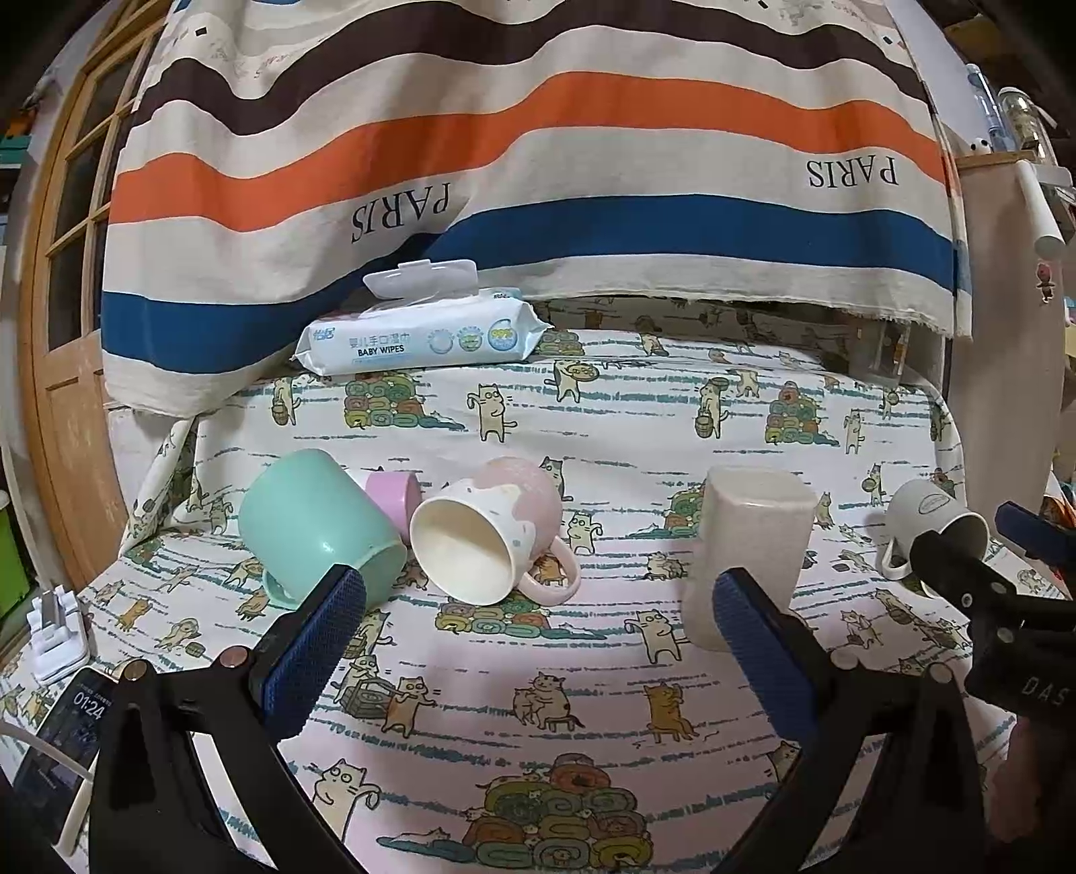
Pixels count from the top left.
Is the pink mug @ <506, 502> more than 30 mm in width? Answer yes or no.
yes

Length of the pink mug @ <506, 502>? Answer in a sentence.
I'd guess 113 mm.

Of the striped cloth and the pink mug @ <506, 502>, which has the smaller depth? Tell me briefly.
The pink mug, I think.

